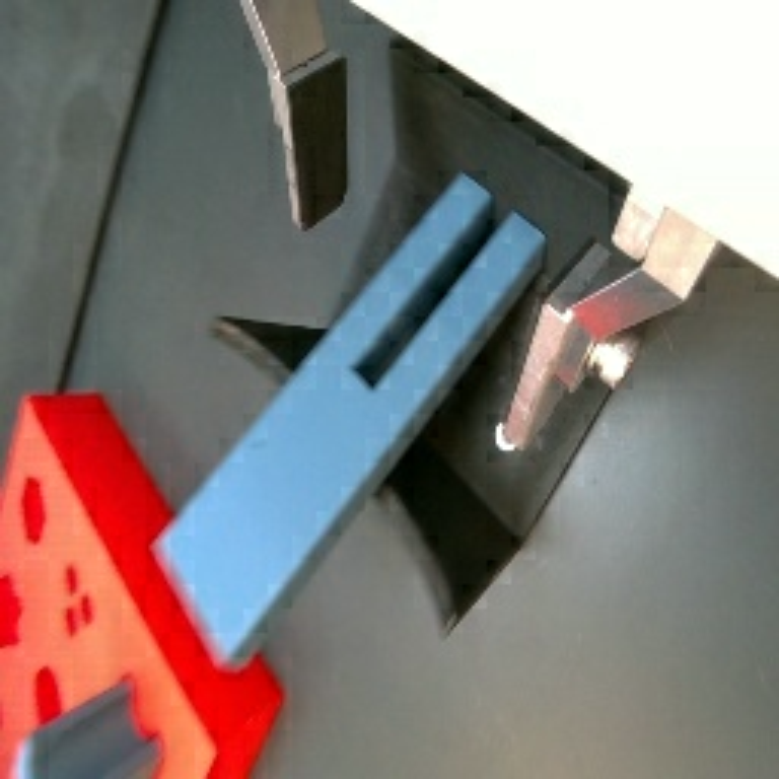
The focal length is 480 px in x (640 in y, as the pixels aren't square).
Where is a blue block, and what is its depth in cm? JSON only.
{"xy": [241, 549], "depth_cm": 14.8}
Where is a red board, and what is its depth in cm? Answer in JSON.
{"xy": [86, 604], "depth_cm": 29.1}
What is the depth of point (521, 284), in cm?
17.4
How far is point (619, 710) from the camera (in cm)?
18.0
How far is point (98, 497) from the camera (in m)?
0.296
